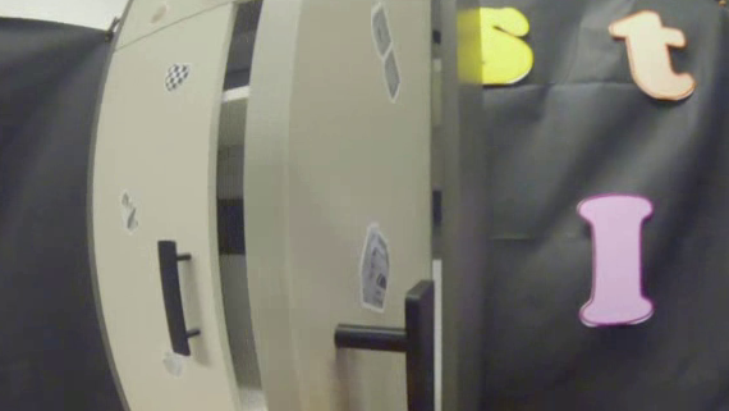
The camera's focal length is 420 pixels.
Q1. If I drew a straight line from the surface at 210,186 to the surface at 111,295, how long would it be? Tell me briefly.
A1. About 25.7 cm, straight-line.

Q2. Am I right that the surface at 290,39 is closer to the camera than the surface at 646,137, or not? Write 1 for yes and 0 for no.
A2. 1

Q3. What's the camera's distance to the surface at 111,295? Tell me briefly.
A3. Roughly 49.9 cm from the viewpoint.

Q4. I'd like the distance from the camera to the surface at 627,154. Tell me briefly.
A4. 72.5 cm, roughly.

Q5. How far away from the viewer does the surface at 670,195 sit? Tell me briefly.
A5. About 68.1 cm.

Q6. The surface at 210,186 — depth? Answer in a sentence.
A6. It's roughly 44.0 cm from the lens.

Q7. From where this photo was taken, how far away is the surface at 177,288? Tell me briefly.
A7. About 40.1 cm from the camera.

